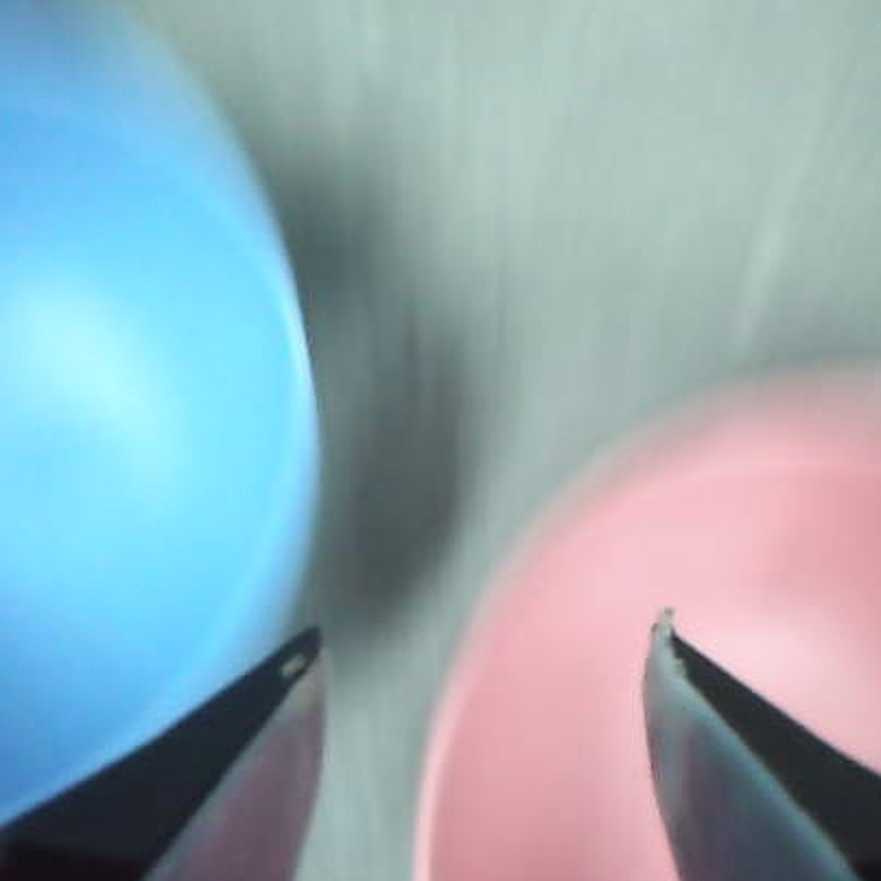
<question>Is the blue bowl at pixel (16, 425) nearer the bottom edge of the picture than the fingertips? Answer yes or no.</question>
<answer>no</answer>
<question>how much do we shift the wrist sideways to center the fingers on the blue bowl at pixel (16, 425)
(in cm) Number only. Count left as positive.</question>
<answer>11.1</answer>
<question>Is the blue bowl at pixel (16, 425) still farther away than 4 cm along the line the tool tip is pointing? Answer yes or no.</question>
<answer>yes</answer>
